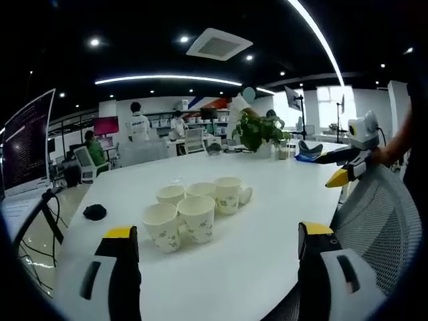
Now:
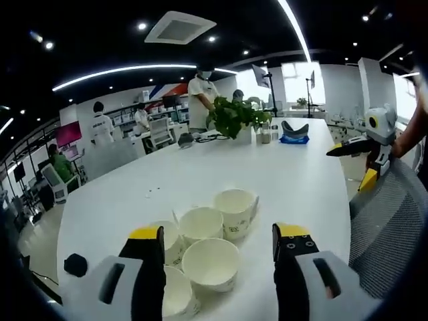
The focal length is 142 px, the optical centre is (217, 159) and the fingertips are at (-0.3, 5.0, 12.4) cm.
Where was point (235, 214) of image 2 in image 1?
[224, 188]
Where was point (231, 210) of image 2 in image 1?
[222, 185]
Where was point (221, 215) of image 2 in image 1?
[214, 187]
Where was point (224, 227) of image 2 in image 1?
[217, 200]
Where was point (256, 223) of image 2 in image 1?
[246, 208]
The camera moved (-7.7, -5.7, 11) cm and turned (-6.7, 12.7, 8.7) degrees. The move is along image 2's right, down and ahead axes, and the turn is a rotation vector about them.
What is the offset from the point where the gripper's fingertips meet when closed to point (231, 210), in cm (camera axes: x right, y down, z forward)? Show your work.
Match in image 1: (222, 185)
Lens distortion: small
With the camera's turn undone = (222, 185) rotated by (6.7, -12.7, -8.7) degrees = (193, 170)
Disparity in y = 170 - 210 = -40 px
Pixels from centre = 170 - 159 = 11 px
Depth = (focal length * move down - pixels from centre * move ahead) / disparity = (142 * (-5.7) - 11 * 11) / (-40) = (-809.4 - 121) / (-40) = -930.4 / (-40) = 23.3 cm
Right of the camera: about 2.5 cm
Down from the camera: about 8.7 cm
Offset = (right, down, depth) - fingertips = (2.5, 8.7, 23.3) - (-0.3, 5.0, 12.4) = (2.8, 3.7, 10.9) cm
If I closed now, would that point be between the fingertips? no
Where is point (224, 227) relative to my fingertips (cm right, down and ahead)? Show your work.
Match in image 1: (217, 200)
Lens distortion: too large to triangulate
Depth: about 24.0 cm
Right of the camera: about 1.3 cm
Down from the camera: about 12.5 cm
Offset = (right, down, depth) - fingertips = (1.3, 12.5, 24.0) - (-0.3, 5.0, 12.4) = (1.6, 7.5, 11.6) cm
If I closed now, would that point be between the fingertips? no
